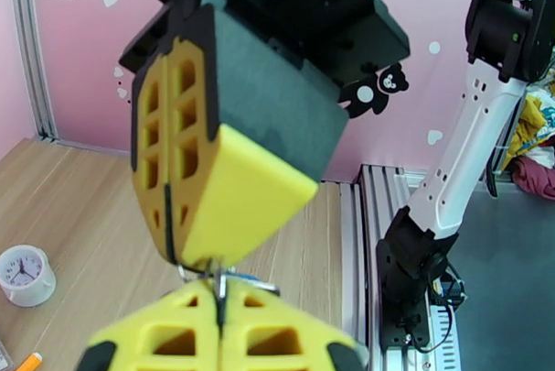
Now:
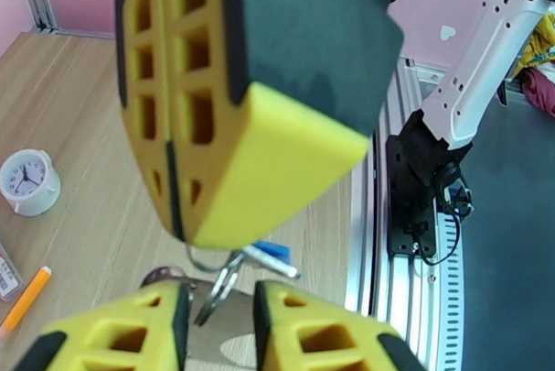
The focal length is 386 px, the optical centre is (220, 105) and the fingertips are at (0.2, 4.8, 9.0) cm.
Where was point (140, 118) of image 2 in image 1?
[146, 175]
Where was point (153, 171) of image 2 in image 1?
[153, 212]
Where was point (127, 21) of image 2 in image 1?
[141, 107]
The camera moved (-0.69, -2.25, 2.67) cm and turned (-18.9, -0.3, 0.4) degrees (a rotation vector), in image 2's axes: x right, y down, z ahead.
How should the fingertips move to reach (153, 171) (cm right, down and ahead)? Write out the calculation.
Same point in image 1: (153, 212)
Lens distortion: small
Without the rotation = (153, 212) rotated by (18.9, 0.3, -0.4) degrees = (158, 82)
Shift in y = 82 - 171 = -89 px
Pixels from centre = 82 - 105 = -23 px
Depth = (focal length × move down - pixels from centre × move ahead) / shift = (386 × (-2.25) - (-23) × 2.67) / (-89) = (-868.5 - (-61.41)) / (-89) = -807.09 / (-89) = 9.1 cm
Right of the camera = (x - centre x) × depth / focal length = (153 - 220) × 9.1 / 386 = -1.6 cm
Down from the camera = (y - centre y) × depth / focal length = (171 - 105) × 9.1 / 386 = 1.6 cm
Offset = (right, down, depth) - fingertips = (-1.6, 1.6, 9.1) - (0.2, 4.8, 9.0) = (-1.8, -3.2, 0.1) cm
Would closing now pinch that exact spot? no
